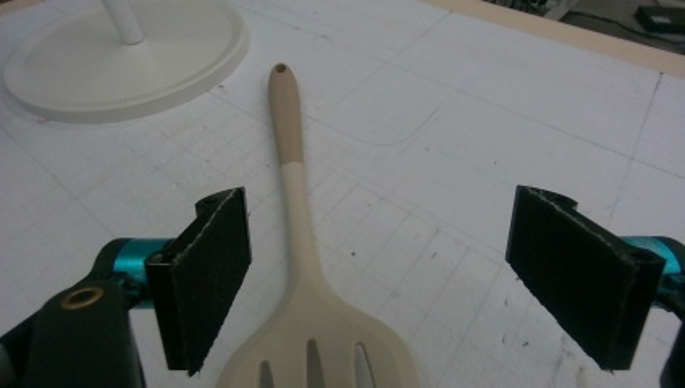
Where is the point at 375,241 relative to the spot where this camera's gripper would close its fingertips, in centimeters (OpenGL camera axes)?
(1.0, -2.1, -8.9)

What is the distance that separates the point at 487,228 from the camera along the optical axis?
20.6 centimetres

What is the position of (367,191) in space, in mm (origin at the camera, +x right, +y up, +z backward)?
(16, 1, -225)

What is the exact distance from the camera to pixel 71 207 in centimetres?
21.9

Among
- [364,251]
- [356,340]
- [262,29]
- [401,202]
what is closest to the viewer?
[356,340]

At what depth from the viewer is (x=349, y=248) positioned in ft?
0.65

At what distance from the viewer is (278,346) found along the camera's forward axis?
14.5 cm

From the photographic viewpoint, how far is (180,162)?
243mm

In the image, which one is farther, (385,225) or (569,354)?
(385,225)

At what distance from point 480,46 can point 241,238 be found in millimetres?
326

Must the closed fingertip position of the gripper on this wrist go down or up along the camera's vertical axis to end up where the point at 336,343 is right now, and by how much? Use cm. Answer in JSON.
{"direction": "down", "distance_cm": 5.6}

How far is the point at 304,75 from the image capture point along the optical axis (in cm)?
30.8

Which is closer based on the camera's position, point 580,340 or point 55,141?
point 580,340

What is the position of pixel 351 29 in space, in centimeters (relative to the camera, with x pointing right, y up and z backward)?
(0.9, 16.7, -35.8)

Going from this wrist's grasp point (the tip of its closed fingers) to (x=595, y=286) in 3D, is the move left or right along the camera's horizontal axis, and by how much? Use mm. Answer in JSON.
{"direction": "right", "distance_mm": 42}

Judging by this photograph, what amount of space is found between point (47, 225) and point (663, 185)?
1.269ft

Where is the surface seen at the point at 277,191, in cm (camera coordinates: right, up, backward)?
(-4.2, 0.1, -22.6)

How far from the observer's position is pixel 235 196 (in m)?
0.09

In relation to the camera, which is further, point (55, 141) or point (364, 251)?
point (55, 141)

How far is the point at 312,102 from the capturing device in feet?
0.93

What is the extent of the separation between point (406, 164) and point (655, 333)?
15.5cm

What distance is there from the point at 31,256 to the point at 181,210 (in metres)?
0.08

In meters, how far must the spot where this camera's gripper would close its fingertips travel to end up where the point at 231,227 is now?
0.04

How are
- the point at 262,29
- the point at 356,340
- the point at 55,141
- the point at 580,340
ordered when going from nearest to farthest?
1. the point at 580,340
2. the point at 356,340
3. the point at 55,141
4. the point at 262,29

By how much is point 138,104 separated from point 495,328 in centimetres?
28.4

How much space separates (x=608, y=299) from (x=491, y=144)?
0.655 feet

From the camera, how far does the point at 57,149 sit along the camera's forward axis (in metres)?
0.25
